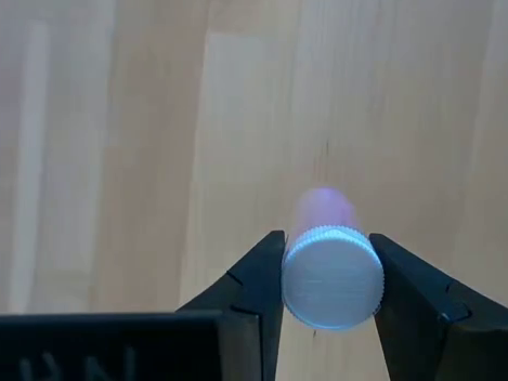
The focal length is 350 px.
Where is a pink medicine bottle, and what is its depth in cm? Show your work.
Pixel: (330, 275)
Edge pixels: (284, 259), (379, 259)
Span in pixels = 379 - 284 = 95 px
Physical span: about 2.3 cm
Depth = focal length * physical span / span in pixels = 350 * 2.3 / 95 = 8.5 cm
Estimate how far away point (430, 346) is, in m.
0.064
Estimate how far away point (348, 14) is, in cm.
17.6
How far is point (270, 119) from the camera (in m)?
0.181
